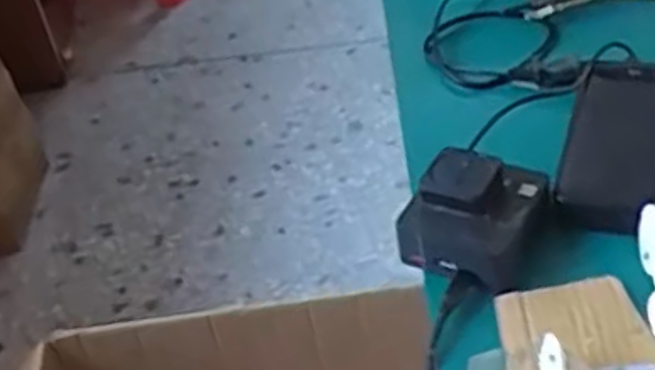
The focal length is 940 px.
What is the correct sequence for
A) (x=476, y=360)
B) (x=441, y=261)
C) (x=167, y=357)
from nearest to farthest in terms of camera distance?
(x=476, y=360) < (x=441, y=261) < (x=167, y=357)

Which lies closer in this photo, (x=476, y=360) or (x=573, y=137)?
(x=476, y=360)

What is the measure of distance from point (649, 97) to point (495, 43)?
0.589 feet

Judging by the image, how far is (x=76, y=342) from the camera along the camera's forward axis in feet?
4.173

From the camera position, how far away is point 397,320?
4.018 ft

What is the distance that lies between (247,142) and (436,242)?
167.3cm

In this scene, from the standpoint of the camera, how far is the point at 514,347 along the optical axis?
1.651ft

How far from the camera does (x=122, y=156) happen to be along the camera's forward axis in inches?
85.67

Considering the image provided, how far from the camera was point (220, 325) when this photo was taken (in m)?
1.233

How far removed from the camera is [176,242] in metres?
1.906

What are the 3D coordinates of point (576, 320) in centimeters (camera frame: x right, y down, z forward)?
(13.8, 7.5, 51.4)

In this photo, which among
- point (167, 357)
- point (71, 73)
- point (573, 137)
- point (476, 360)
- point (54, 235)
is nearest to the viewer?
point (476, 360)

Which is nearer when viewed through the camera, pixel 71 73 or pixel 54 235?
pixel 54 235

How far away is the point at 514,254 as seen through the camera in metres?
0.540

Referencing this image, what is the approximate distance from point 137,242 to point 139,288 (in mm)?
124

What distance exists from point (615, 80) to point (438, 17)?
0.638ft

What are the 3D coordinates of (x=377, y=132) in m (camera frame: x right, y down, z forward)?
(0.113, -0.118, 2.120)

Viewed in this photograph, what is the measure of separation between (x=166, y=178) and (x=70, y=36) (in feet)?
2.313

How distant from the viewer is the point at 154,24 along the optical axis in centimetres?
288.8

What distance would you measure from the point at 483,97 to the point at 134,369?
748 mm

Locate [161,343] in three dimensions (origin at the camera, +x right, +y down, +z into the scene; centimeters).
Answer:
(-21.8, 20.9, 125.6)

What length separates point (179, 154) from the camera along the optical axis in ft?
7.068

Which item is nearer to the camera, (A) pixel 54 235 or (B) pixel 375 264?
(B) pixel 375 264
